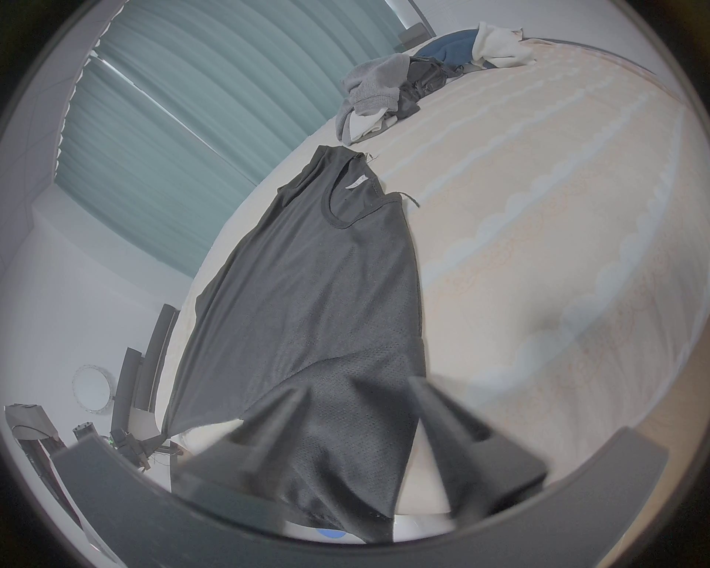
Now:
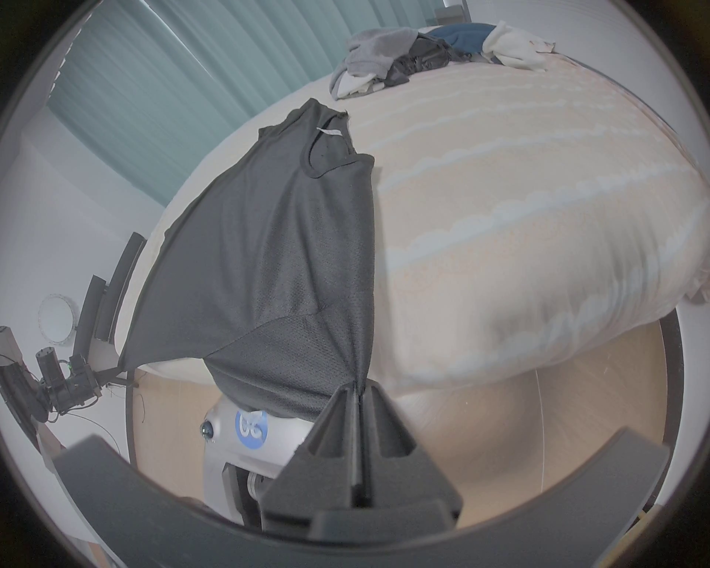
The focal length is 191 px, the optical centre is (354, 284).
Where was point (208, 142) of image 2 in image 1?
[223, 211]
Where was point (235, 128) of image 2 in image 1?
[246, 194]
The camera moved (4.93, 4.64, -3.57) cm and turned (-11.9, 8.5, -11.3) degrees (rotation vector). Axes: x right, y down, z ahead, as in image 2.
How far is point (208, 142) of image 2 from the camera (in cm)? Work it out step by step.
Same point in image 1: (223, 211)
Lens distortion: too large to triangulate
Depth ≈ 119.9 cm
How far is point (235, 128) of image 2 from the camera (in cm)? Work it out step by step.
Same point in image 1: (246, 194)
Lens distortion: too large to triangulate
Depth ≈ 115.6 cm
